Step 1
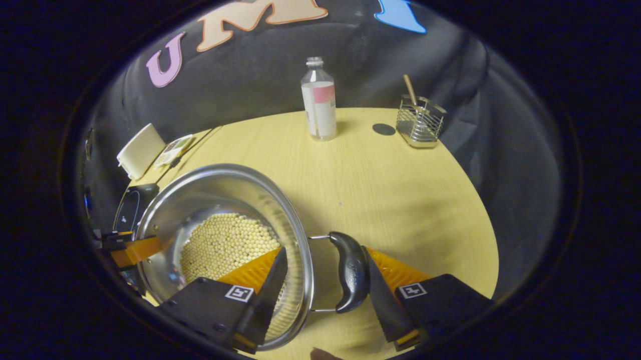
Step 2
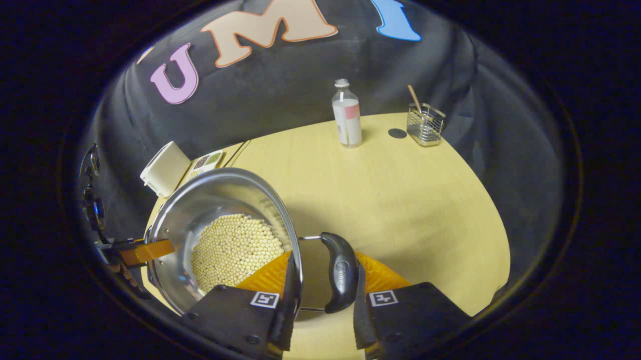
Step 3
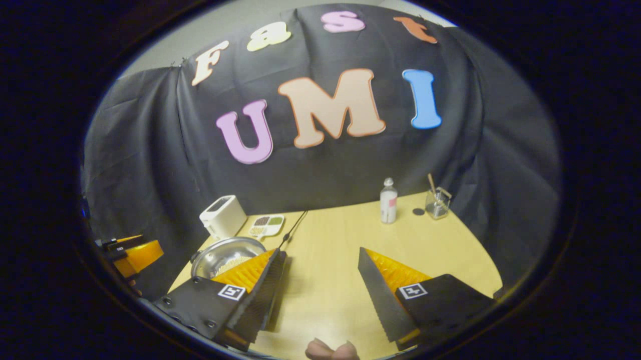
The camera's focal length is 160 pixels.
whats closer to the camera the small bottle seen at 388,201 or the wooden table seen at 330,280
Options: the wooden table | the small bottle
the wooden table

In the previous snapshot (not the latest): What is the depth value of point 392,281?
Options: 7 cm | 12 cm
7 cm

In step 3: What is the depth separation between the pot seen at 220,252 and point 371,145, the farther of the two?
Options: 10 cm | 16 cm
16 cm

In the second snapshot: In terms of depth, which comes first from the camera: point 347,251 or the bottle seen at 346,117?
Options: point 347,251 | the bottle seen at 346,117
point 347,251

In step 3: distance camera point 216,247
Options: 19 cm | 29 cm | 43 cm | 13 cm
43 cm

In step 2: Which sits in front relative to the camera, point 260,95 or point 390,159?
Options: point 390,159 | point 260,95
point 390,159

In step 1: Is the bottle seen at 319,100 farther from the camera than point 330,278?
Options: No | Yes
Yes

